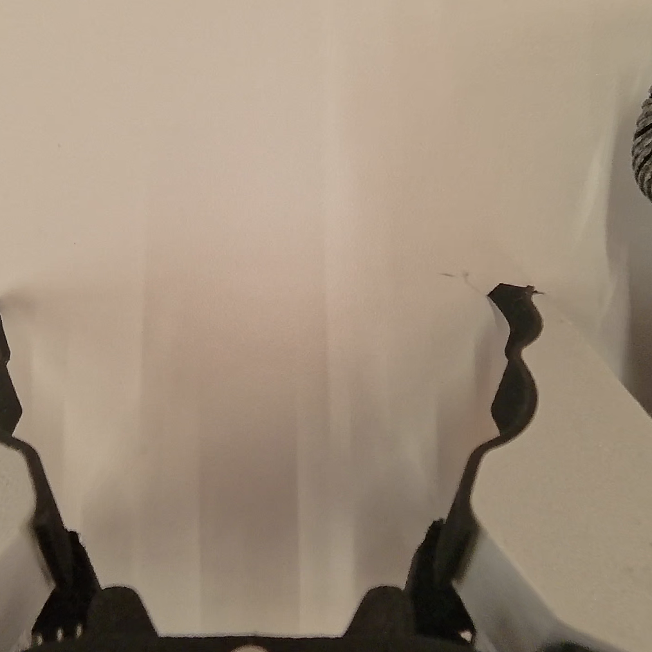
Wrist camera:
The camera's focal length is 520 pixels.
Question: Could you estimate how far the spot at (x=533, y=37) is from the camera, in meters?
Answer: 0.167 meters.

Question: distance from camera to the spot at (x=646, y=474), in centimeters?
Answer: 8.3 centimeters.

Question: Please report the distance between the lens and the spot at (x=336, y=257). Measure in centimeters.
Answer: 14.8 centimeters.

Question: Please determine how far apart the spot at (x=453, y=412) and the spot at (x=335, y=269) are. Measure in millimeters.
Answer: 50 millimeters.

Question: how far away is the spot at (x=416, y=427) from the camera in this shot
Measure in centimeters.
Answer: 14.3 centimeters.

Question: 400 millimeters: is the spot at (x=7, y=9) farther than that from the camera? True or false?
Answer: False.

